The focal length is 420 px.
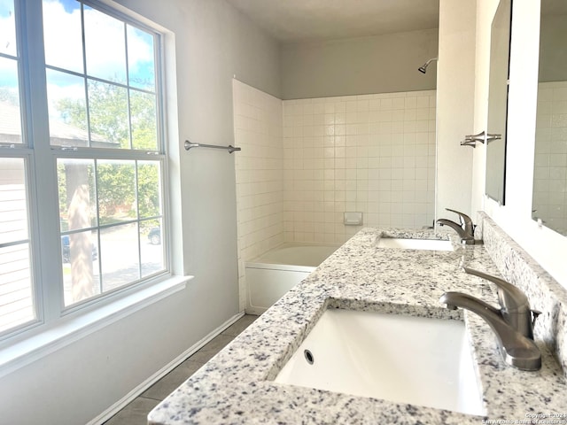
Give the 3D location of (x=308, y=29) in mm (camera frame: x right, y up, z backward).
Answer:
(239, 1729, -3941)

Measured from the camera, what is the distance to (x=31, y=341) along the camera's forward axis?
1.76 meters

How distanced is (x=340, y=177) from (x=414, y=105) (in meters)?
1.01

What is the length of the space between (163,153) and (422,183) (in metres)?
2.59

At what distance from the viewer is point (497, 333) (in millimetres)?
769

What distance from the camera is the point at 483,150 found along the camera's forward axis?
2.21 meters

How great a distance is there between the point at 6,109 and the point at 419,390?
1.85 metres

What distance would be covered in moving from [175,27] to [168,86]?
38 centimetres

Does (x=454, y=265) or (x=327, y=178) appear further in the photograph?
(x=327, y=178)

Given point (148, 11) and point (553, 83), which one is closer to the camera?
point (553, 83)

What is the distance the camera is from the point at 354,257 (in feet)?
5.52

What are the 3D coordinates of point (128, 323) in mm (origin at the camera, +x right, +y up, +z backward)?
(-852, -609, -2285)

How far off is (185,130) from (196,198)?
0.47 m

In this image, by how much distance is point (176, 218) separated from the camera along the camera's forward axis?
273 cm

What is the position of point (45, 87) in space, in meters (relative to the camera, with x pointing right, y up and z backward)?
(-1.06, 0.56, -1.85)

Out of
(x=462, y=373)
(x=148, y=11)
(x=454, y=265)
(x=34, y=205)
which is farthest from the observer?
(x=148, y=11)

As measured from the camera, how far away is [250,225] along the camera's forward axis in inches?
149

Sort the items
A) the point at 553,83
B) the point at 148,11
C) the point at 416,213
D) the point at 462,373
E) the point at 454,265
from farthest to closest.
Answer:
the point at 416,213
the point at 148,11
the point at 454,265
the point at 462,373
the point at 553,83

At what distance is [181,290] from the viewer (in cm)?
275

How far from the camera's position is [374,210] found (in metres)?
4.31

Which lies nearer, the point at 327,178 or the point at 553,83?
the point at 553,83

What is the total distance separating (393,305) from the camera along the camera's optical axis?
1097mm

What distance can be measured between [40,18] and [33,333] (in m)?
1.38
